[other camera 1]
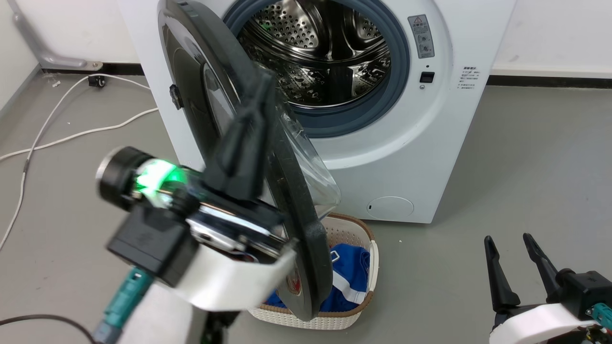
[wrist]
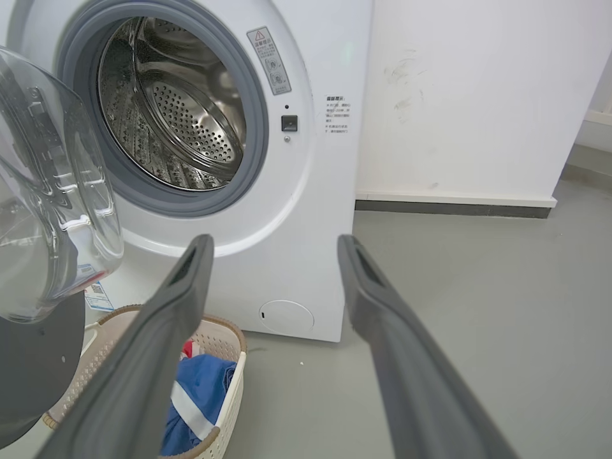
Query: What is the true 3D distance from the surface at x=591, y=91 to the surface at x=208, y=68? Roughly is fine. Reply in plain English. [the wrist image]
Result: The actual distance between the surface at x=591, y=91 and the surface at x=208, y=68 is close to 102cm.
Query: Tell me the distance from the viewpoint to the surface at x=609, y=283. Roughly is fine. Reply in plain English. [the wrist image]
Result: The surface at x=609, y=283 lies at roughly 87cm from the camera.
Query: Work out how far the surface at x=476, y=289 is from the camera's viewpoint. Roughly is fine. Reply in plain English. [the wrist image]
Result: Measured from the camera, the surface at x=476, y=289 is 85cm away.
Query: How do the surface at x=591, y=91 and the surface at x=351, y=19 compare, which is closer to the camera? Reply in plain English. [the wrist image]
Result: Looking at the surface at x=591, y=91 and the surface at x=351, y=19, the camera sits closer to the surface at x=351, y=19.
